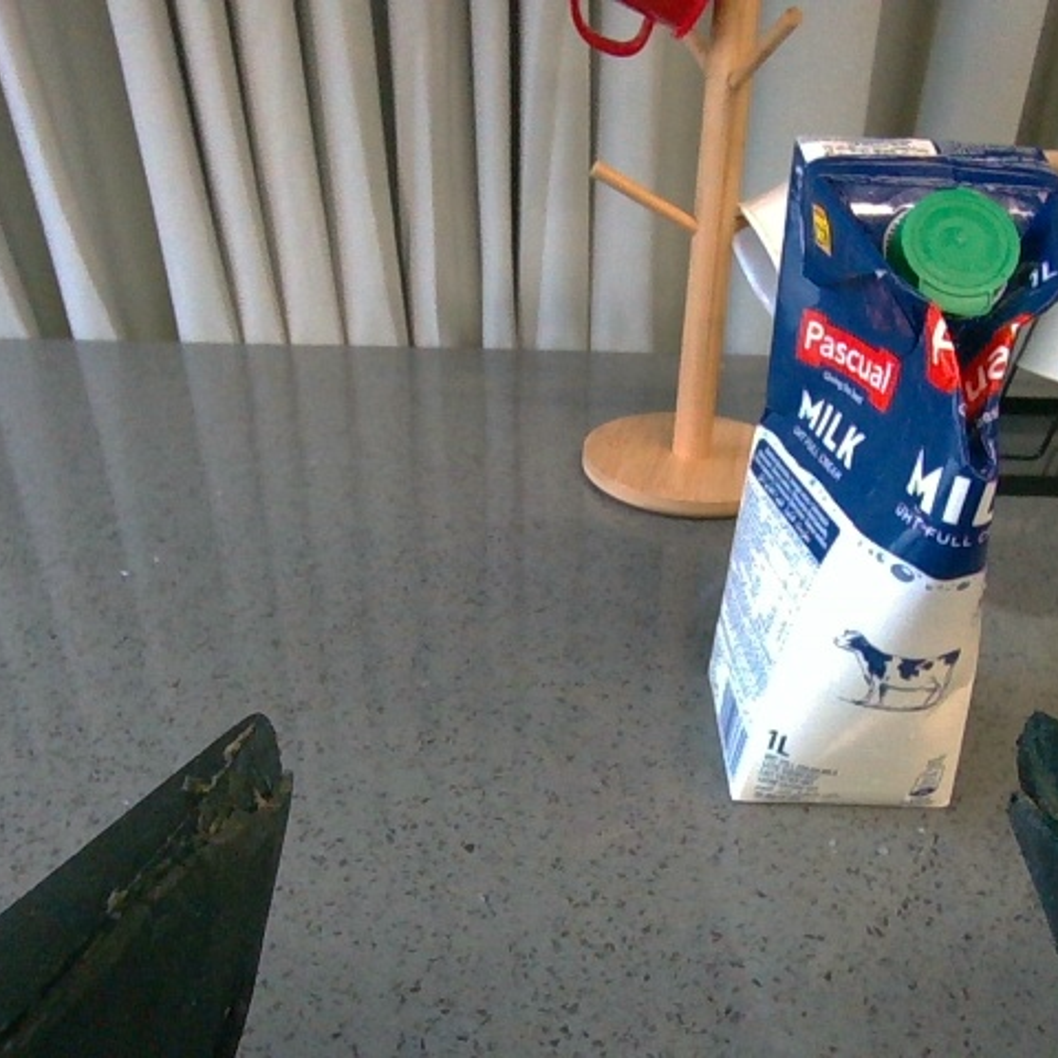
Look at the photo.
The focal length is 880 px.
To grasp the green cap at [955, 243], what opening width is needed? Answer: 3.0 centimeters
